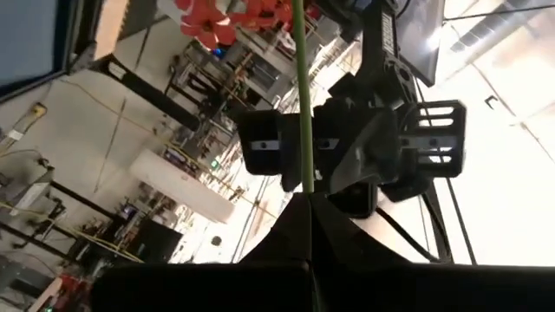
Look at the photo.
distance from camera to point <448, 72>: 358.0 centimeters
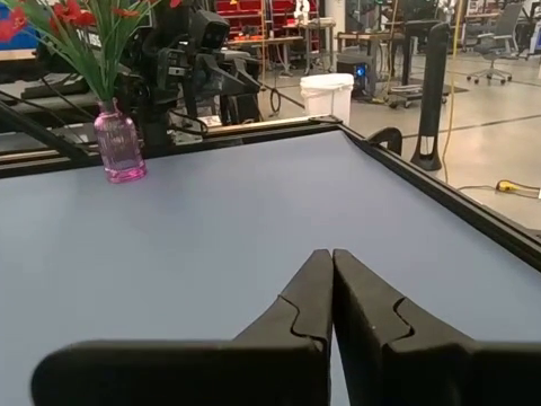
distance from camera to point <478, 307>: 29.3 centimeters
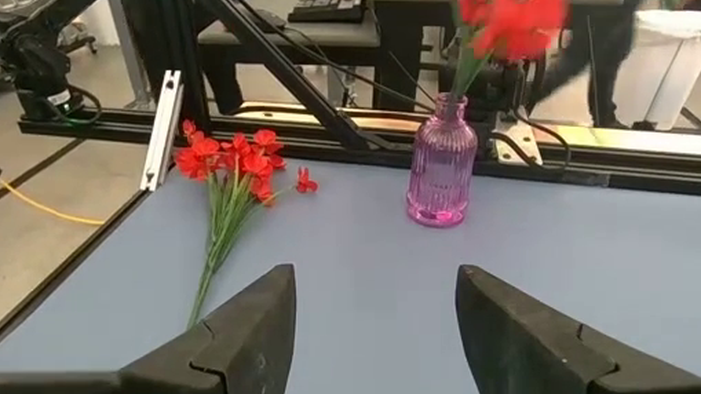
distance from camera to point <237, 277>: 39.6 centimeters
